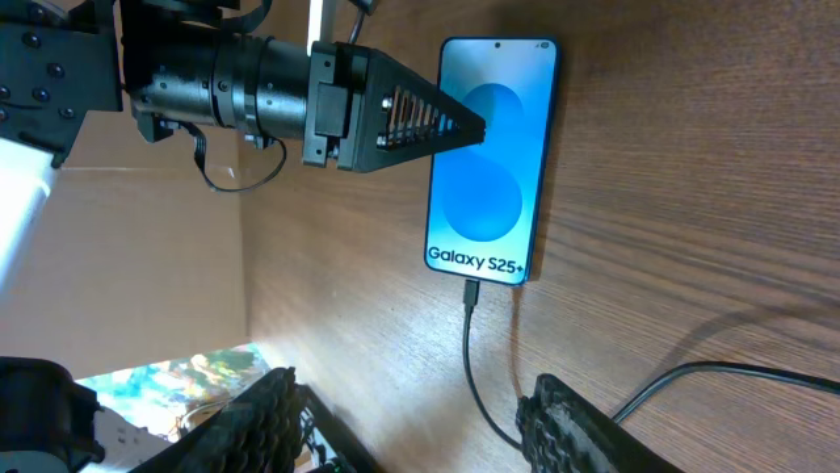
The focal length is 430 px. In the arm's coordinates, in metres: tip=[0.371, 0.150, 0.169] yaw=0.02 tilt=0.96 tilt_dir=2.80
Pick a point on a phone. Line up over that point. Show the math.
Phone: at (500, 71)
Where the gripper would land: (721, 279)
Gap right in the picture ≈ -0.127 m
Gap up in the picture ≈ 0.115 m
Picture right, in the arm's axes = (cos(yaw), sin(yaw)) = (cos(0.02), sin(0.02)) = (1.000, 0.020)
Picture up, in the arm's axes = (-sin(yaw), cos(yaw)) = (-0.020, 1.000)
Move = gap right × picture right + gap up × picture up = -0.127 × (1.000, 0.020) + 0.115 × (-0.020, 1.000) = (-0.129, 0.112) m
Target = tip + move = (0.371, 0.150) + (-0.129, 0.112) = (0.242, 0.262) m
Distance to move = √((-0.129)² + 0.112²) = 0.171 m
Lined up before the move (within 0.02 m)? 0.171 ≥ 0.02, so no
